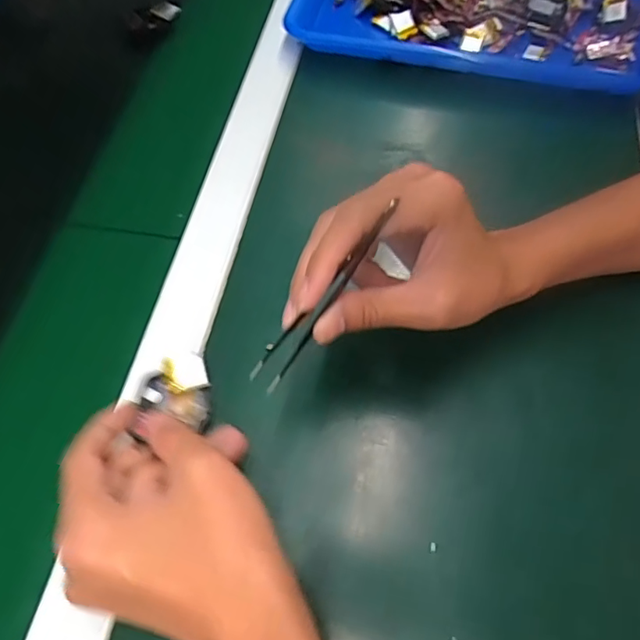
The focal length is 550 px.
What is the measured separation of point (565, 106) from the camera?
1.461 ft

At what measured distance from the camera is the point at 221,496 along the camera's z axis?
23.9cm

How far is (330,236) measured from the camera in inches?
10.24

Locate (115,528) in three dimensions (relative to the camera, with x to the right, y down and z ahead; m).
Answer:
(-0.085, 0.087, 0.234)

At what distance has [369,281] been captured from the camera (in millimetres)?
300

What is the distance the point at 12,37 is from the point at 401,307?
1.290 meters

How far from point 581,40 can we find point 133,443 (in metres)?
0.494

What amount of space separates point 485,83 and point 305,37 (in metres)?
0.162

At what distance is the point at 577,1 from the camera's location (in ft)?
1.612

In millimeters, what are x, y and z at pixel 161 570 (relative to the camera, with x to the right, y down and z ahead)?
(-64, 101, 226)

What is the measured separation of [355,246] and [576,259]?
154 millimetres

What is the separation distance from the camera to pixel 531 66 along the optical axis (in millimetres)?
444

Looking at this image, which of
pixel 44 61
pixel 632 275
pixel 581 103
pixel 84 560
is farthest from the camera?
pixel 44 61

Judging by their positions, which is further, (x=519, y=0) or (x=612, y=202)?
(x=519, y=0)

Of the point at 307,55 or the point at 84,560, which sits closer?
the point at 84,560

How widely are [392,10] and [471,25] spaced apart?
0.073 metres

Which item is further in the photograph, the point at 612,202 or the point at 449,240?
the point at 612,202

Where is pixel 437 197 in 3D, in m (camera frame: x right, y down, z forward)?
(0.056, -0.059, 0.259)

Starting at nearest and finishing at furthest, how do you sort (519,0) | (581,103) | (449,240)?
1. (449,240)
2. (581,103)
3. (519,0)

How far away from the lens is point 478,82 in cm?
46.6

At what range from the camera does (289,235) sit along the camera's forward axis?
0.470 metres

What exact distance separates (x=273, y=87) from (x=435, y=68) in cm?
14.3

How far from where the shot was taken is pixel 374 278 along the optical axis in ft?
0.984
